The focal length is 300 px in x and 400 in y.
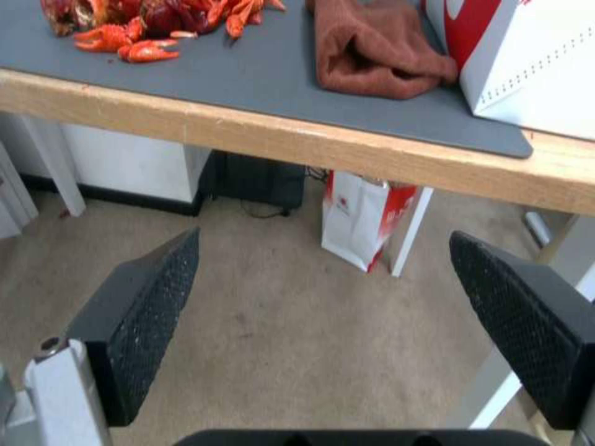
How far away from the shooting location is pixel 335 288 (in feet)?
3.734

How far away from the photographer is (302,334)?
1029 mm

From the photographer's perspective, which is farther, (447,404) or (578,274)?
(447,404)

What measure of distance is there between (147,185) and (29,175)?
0.492 m

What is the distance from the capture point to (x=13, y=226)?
1119 mm

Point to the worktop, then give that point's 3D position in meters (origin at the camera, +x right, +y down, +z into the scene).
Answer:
(346, 146), at (0.037, -0.046, 0.225)

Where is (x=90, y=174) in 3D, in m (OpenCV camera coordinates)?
(-0.837, -0.166, 1.215)

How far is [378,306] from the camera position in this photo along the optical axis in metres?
1.106

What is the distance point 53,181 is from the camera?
1.229m

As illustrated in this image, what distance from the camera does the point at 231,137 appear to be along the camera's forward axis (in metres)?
0.231

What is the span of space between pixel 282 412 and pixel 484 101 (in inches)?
32.38

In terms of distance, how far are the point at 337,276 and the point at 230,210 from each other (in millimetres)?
499

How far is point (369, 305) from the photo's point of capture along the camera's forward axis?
1.104 m

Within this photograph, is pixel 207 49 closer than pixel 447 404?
Yes

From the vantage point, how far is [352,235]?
44.48 inches

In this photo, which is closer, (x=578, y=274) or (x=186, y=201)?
(x=578, y=274)

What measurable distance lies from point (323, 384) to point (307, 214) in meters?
0.557

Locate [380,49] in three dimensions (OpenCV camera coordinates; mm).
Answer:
(68, -111, 248)
